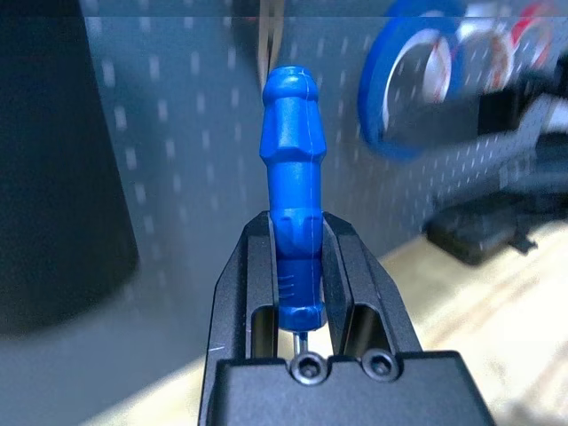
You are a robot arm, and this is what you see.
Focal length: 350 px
Q1. Next: the point at (437, 197) or the point at (64, 374), which is closer to the camera?
[1] the point at (437, 197) [2] the point at (64, 374)
A1. 2

Q2. how about the point at (339, 30), is it farther than 21 inches from the camera
[1] Yes [2] No
A2. 2

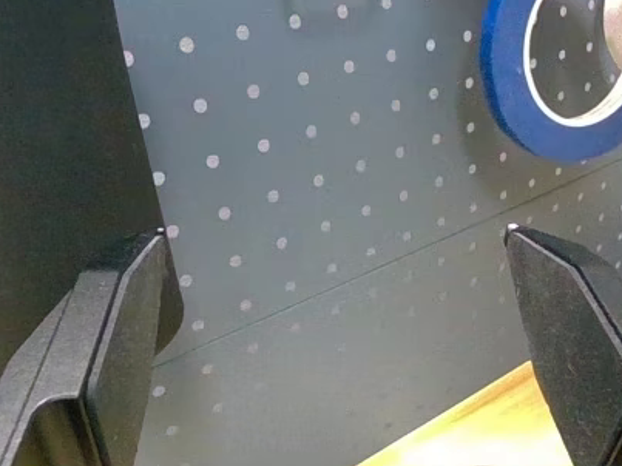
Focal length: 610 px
Q3. Next: the point at (360, 270) or the point at (619, 354), which is closer to the camera?
[1] the point at (619, 354) [2] the point at (360, 270)
A3. 1

Q4. how about the point at (471, 212), is it farther than 9 inches from the camera
[1] Yes [2] No
A4. 1

